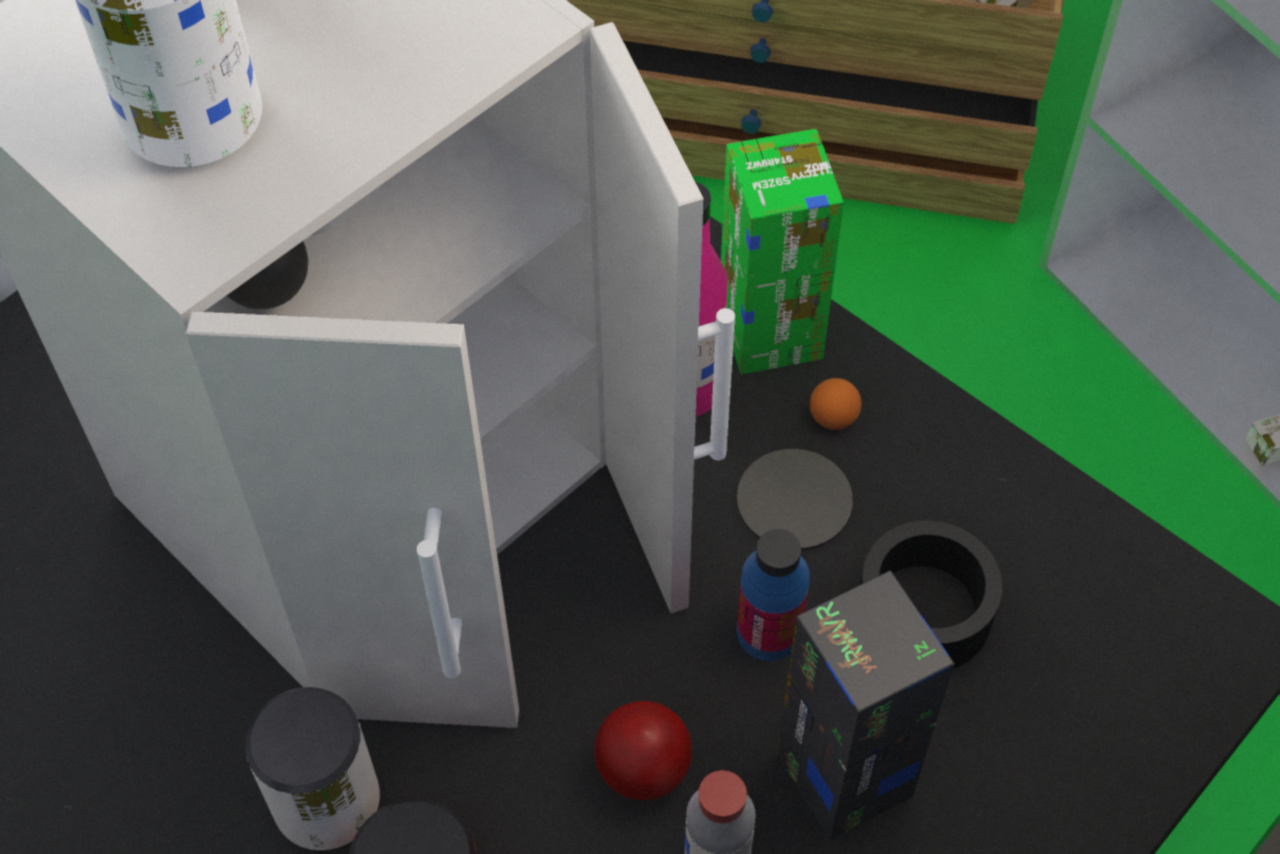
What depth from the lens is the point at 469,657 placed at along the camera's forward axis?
121.9cm

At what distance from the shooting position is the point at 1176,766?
129.5 centimetres

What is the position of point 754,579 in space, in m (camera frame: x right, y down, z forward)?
(0.078, 0.104, 1.266)

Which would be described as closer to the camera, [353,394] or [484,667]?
[353,394]

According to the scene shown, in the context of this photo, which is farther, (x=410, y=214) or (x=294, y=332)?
(x=410, y=214)

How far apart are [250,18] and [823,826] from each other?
0.649 metres

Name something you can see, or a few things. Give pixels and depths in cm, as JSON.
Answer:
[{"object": "ball", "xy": [643, 750], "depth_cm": 123.5}, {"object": "coaster", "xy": [795, 496], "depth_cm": 141.2}]

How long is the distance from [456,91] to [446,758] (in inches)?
19.94

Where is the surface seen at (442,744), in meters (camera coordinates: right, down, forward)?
(-0.139, 0.224, 1.307)

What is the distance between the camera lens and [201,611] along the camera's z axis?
4.479ft

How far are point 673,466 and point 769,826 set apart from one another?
0.891ft

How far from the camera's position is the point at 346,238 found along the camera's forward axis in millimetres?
1154

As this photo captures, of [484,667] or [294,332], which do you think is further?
[484,667]

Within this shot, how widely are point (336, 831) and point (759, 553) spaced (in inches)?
13.34

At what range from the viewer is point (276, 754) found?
118.5 cm

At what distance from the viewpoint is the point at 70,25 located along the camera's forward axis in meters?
1.044

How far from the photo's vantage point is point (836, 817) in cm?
123.2

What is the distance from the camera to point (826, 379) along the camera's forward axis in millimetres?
1475
